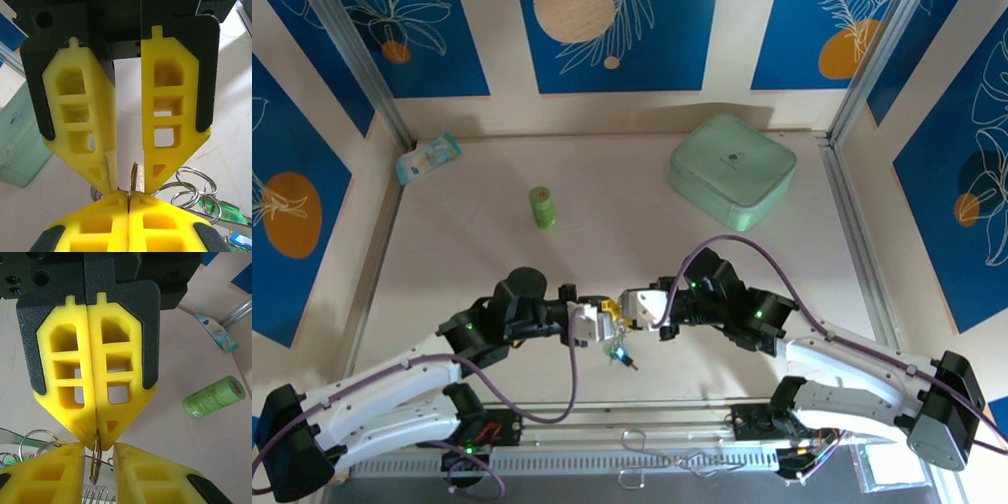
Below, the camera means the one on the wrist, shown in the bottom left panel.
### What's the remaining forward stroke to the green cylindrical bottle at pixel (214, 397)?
10.3 in or so.

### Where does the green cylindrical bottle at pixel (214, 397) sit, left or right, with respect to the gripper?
I'm going with right.

